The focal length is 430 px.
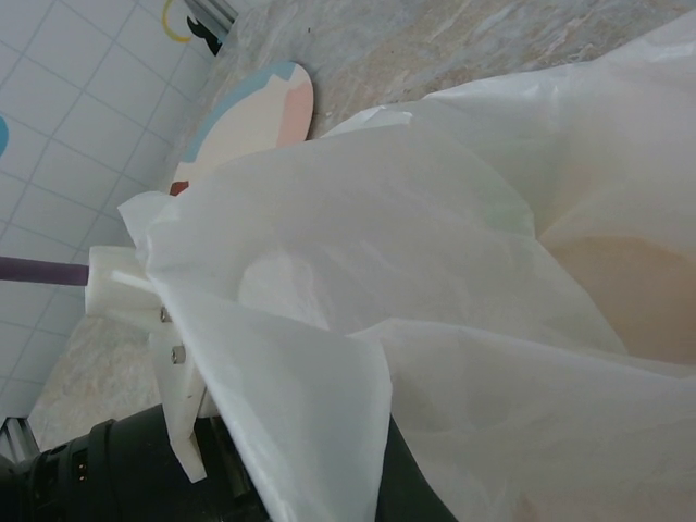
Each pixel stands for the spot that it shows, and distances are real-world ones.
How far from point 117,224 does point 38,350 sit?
224 mm

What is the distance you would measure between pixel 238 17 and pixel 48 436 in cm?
67.8

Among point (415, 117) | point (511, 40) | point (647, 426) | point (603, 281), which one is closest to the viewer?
point (647, 426)

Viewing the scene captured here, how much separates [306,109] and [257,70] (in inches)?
7.10

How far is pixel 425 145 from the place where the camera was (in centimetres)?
23.1

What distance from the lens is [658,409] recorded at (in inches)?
6.97

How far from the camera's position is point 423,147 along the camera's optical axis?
0.755ft

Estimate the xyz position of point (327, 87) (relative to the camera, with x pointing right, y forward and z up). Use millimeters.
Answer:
(-26, 454, 186)

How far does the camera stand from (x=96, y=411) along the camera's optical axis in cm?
49.3

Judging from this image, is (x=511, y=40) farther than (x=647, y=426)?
Yes

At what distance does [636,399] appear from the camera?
0.182m

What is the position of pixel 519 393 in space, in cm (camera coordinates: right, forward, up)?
(7.7, 19.4, -6.0)

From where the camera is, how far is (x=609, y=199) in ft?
0.713

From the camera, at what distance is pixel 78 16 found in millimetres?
605

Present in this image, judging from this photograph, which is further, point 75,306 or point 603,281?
point 75,306

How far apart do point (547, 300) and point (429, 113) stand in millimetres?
119

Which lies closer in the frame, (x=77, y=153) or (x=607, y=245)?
(x=607, y=245)

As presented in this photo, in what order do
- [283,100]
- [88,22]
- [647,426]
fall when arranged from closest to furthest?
[647,426], [283,100], [88,22]

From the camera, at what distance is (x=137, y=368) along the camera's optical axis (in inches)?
18.64

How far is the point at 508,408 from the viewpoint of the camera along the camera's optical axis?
0.642 feet

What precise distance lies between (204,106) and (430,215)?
535 millimetres

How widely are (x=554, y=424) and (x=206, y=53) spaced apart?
78.7cm

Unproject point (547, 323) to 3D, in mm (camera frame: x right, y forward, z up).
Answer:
(99, 215, -31)
